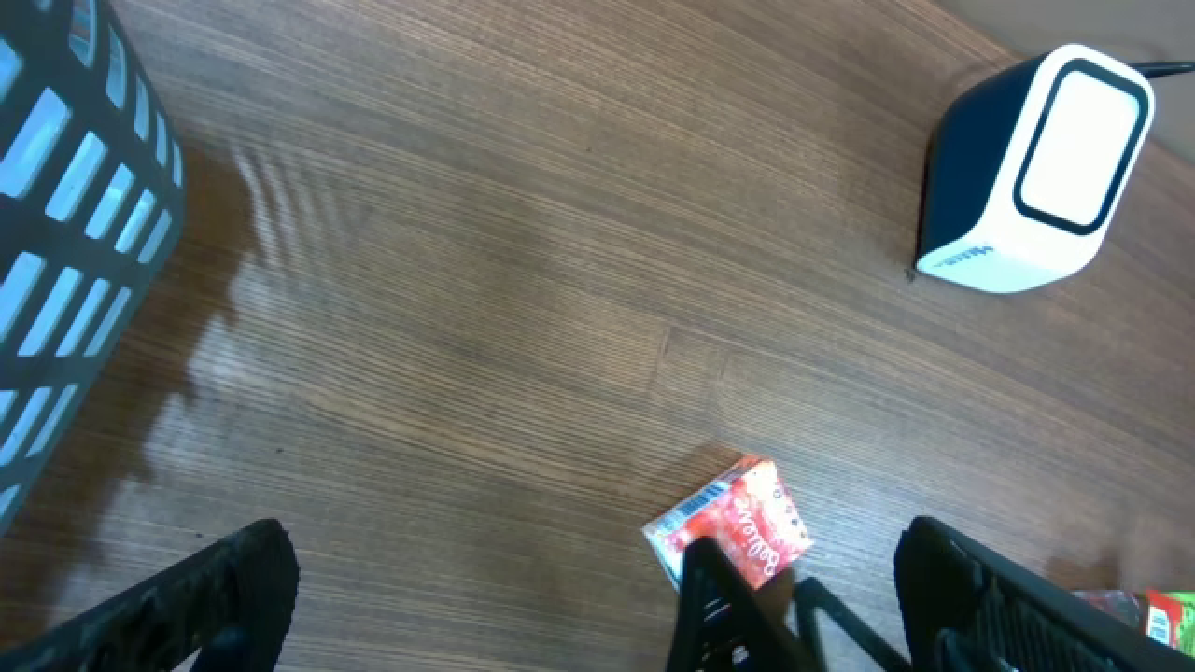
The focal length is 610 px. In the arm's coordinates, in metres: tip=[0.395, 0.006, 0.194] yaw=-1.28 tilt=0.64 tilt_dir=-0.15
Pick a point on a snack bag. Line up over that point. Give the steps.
Snack bag: pixel (740, 512)
Where the gripper would land: (467, 454)
Error right in the picture ≈ 0.139 m
Error up in the picture ≈ -0.031 m
Picture right, in the arm's axes = (cos(yaw), sin(yaw)) = (cos(-1.28), sin(-1.28)) = (0.287, -0.958)
Picture up, in the arm's axes = (-sin(yaw), cos(yaw)) = (0.958, 0.287)
Move = error right × picture right + error up × picture up = 0.139 × (0.287, -0.958) + (-0.031) × (0.958, 0.287) = (0.010, -0.142) m
New position = tip + move = (0.395, 0.006) + (0.010, -0.142) = (0.405, -0.136) m
Length of the move = √(0.010² + (-0.142)²) = 0.142 m
Lined up before the move (within 0.02 m)? 0.142 ≥ 0.02, so no
